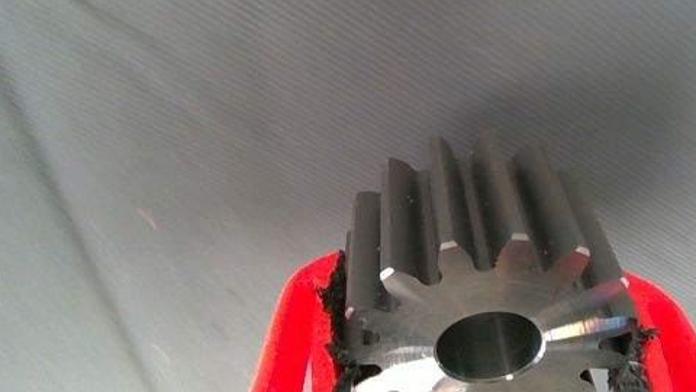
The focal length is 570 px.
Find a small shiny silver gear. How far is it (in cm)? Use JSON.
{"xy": [487, 301], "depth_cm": 7.2}
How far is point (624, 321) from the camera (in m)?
0.075
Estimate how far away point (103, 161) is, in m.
0.103
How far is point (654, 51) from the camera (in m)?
0.100
